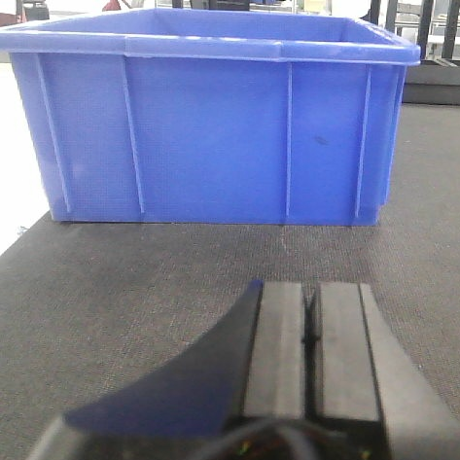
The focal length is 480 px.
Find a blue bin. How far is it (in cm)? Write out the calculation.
Location: (214, 127)
Edges: (25, 113), (397, 118)
Span in the image = sqrt((397 - 25)^2 + (118 - 113)^2) = 372 px
True span: about 32.0 cm
Depth = focal length * true span / span in the image = 480 * 32.0 / 372 = 41.3 cm
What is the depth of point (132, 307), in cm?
34.2
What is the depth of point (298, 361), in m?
0.09
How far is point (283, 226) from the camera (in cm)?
47.0
